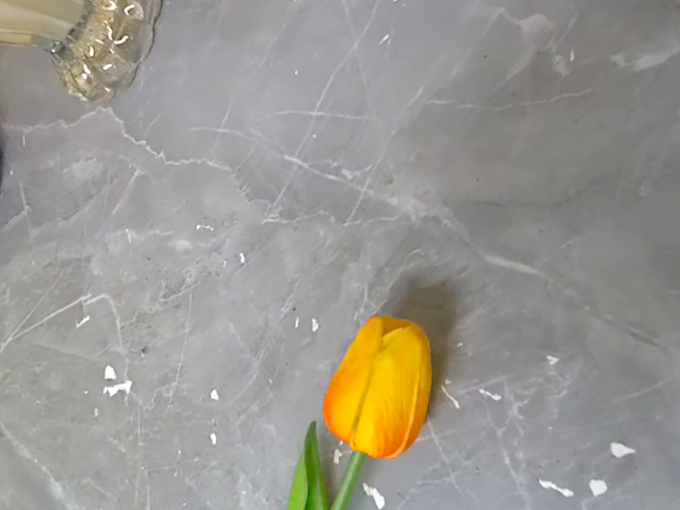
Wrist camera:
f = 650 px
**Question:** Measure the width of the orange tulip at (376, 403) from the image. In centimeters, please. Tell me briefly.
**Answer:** The estimated width of the orange tulip at (376, 403) is 3.2 centimeters.

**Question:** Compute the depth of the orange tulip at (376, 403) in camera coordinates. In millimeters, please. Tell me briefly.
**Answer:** The orange tulip at (376, 403) has a depth from the camera of 214 millimeters.

